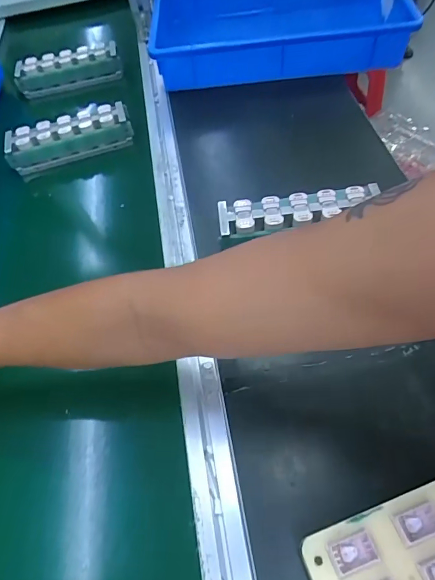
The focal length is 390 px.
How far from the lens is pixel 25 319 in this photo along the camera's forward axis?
12.34 inches

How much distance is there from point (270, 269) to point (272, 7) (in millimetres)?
767

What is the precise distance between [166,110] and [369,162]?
0.35 meters

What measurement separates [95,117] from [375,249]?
1.816 feet

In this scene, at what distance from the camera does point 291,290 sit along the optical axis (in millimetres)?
234

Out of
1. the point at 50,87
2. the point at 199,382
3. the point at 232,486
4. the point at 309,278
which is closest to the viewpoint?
the point at 309,278

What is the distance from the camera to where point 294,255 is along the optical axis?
23.5cm

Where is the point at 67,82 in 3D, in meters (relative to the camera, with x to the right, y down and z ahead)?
(-0.284, -0.393, 0.739)

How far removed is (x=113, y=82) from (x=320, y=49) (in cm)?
38.6

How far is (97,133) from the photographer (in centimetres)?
61.1

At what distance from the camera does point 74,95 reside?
0.77 meters

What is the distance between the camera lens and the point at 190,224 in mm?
513

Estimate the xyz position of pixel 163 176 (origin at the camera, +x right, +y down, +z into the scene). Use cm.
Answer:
(-7.9, -16.5, 56.7)

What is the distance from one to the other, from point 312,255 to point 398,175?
0.43 m

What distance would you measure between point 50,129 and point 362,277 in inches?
22.85

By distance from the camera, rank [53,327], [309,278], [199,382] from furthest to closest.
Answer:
1. [199,382]
2. [53,327]
3. [309,278]

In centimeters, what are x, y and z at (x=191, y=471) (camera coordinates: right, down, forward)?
(-2.3, 16.4, 35.3)

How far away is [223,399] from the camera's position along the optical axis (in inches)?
15.18

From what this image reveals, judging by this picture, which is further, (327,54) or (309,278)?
(327,54)

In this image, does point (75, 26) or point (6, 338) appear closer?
point (6, 338)

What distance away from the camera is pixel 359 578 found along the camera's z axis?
0.912 feet

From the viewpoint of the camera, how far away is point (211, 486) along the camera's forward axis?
0.34m

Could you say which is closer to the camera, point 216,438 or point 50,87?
point 216,438
